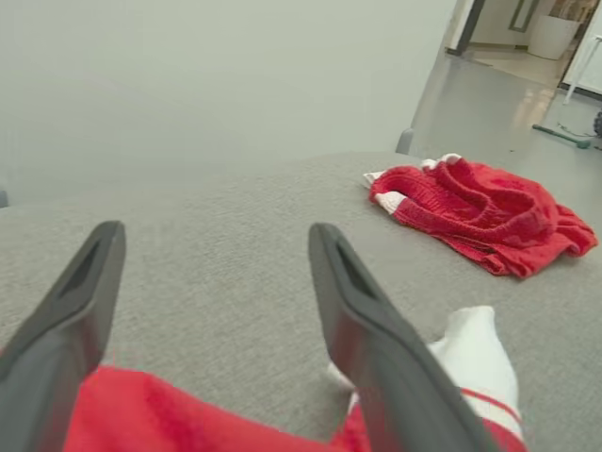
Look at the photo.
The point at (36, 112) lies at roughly 532 mm from the camera.
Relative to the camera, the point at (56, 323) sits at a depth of 70 mm.
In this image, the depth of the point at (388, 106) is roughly 1045 mm.
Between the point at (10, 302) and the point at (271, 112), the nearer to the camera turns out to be the point at (10, 302).
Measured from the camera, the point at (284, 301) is 279 mm away.
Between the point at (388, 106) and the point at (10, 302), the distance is 941 mm.
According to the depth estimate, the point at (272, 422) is 207 mm from the camera.
